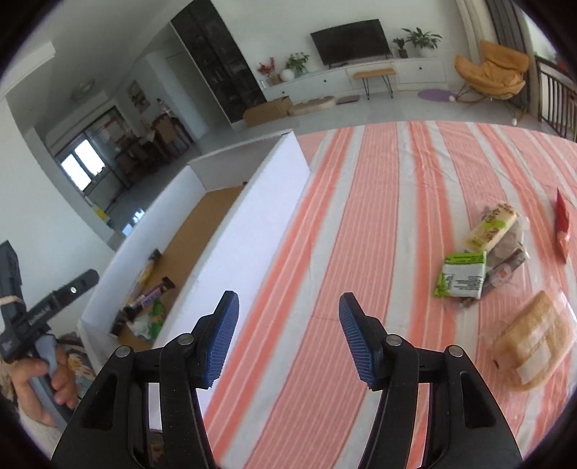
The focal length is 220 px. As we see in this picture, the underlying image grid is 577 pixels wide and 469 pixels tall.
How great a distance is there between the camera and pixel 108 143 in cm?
355.8

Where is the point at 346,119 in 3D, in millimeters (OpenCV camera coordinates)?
(580, -1130, 1830)

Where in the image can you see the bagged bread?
(534, 345)

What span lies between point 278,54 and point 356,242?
3.078 m

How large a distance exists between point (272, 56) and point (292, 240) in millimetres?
3087

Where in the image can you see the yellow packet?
(492,227)

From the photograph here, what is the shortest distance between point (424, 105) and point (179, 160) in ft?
12.066

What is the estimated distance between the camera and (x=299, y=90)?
7.859ft

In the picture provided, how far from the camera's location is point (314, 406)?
0.530 feet

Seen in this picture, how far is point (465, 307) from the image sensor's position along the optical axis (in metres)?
0.157

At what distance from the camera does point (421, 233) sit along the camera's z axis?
234 mm

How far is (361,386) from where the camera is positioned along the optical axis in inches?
6.22

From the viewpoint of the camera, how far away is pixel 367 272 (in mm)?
234

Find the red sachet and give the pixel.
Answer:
(563,222)

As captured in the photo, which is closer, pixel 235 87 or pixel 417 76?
pixel 417 76

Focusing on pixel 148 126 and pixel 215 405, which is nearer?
pixel 215 405

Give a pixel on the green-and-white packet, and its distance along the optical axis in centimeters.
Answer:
(462, 280), 15.7 centimeters

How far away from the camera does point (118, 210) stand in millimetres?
3272

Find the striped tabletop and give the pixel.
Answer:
(379, 202)

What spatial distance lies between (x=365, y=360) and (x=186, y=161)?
3632 millimetres

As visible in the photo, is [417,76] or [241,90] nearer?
[417,76]

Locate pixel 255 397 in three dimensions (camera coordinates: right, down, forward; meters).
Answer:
(-0.030, 0.162, 0.186)
